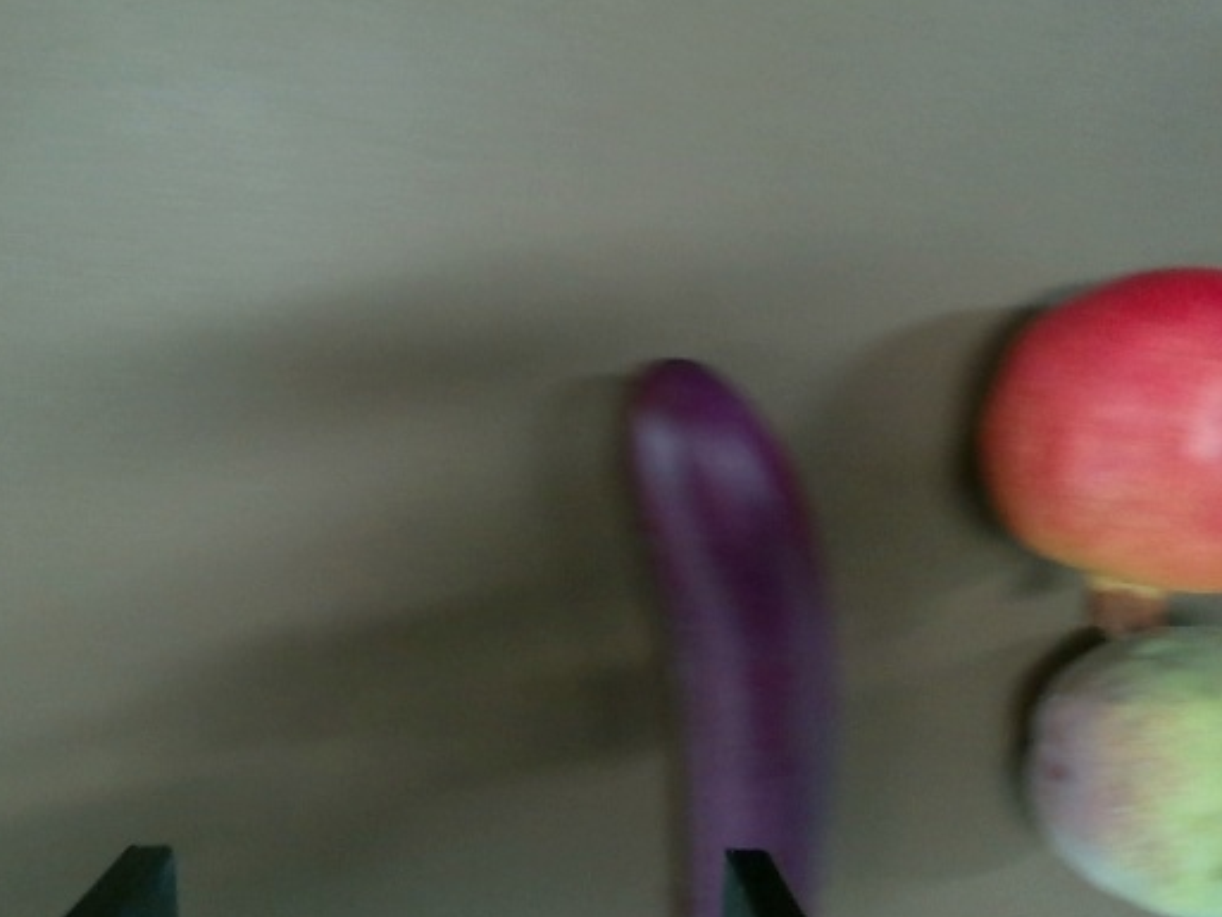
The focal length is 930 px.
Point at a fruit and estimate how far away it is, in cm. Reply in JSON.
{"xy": [1146, 758], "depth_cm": 24.7}
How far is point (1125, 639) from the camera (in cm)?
26.9
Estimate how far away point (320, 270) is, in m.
0.21
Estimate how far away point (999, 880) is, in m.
0.30
